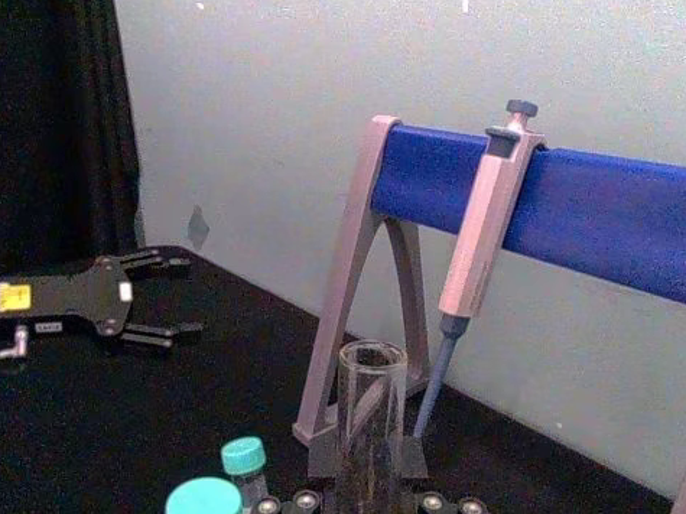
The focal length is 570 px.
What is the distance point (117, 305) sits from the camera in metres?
0.432

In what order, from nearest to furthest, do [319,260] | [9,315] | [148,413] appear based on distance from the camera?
[9,315] < [148,413] < [319,260]

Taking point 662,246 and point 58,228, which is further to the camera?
point 58,228

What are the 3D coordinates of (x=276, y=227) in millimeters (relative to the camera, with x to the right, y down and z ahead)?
(-89, -39, 766)

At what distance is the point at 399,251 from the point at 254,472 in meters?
0.267

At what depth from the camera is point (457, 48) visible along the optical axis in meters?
0.506

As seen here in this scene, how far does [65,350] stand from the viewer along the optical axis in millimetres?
630

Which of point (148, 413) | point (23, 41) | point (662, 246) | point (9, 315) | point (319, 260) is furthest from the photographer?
point (23, 41)

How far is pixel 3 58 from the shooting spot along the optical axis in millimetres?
883

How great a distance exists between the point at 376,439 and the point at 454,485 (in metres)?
0.346

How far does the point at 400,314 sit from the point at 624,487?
0.273 m

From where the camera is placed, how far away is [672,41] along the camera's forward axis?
1.258 feet

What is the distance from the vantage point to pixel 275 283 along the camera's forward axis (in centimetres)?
79.8

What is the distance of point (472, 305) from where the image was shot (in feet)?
1.178

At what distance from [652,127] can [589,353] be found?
186 mm

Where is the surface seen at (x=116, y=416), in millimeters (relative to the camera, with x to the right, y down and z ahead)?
(-211, 149, 521)

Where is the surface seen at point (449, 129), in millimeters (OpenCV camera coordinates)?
(99, -118, 529)

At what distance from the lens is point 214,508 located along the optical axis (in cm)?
25.1

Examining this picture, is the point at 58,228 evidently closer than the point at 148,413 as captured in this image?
No

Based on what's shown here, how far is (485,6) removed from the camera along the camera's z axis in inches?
18.77

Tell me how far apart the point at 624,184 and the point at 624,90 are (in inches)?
5.23

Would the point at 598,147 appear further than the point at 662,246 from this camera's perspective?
Yes

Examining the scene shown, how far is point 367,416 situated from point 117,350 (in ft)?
1.100
